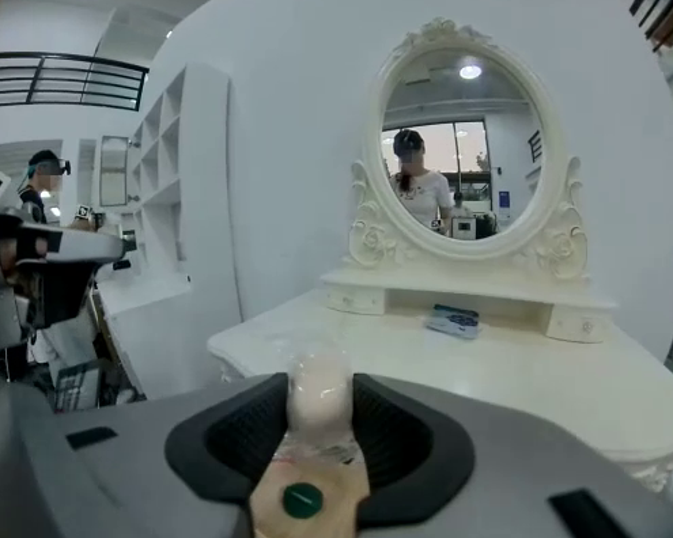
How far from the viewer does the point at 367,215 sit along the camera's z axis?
0.586 m

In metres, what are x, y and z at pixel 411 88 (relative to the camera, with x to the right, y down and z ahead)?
(0.233, -0.534, 0.484)

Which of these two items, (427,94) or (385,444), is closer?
(385,444)

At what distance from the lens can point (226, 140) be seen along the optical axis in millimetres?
861

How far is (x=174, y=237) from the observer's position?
123.7 centimetres

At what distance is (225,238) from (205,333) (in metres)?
0.485

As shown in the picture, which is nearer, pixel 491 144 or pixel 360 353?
pixel 360 353

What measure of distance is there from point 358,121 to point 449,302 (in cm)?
61.3

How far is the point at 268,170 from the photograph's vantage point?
0.786 m

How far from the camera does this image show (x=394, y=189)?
1.803 feet

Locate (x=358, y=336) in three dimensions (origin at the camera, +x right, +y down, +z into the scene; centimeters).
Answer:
(4.7, 14.2, 42.1)

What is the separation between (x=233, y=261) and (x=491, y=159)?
1122mm

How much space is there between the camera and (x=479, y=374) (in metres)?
0.276

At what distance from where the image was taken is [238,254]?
96.7 cm

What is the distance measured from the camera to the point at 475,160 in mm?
469

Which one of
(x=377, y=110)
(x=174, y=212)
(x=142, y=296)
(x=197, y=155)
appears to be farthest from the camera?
(x=174, y=212)

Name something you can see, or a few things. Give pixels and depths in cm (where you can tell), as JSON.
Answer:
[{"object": "sponge", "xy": [321, 381], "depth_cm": 9.9}, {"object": "compact", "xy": [301, 501]}]

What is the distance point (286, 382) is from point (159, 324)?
91.3 cm
